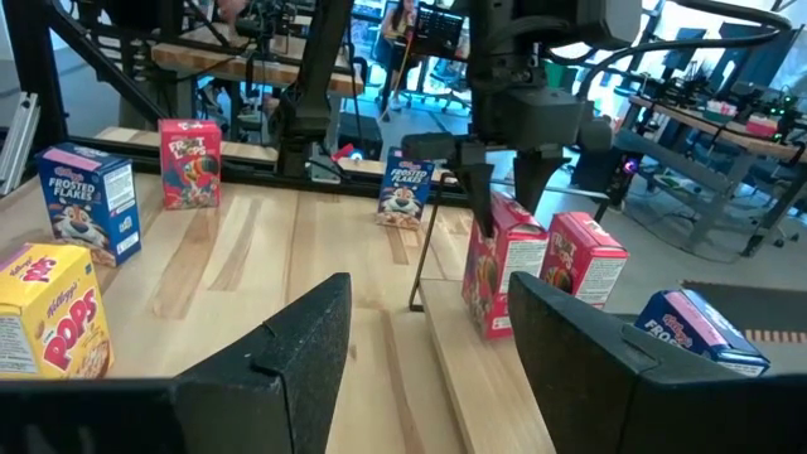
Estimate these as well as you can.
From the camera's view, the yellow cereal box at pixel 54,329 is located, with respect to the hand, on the left.
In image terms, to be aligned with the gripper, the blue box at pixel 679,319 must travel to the left.
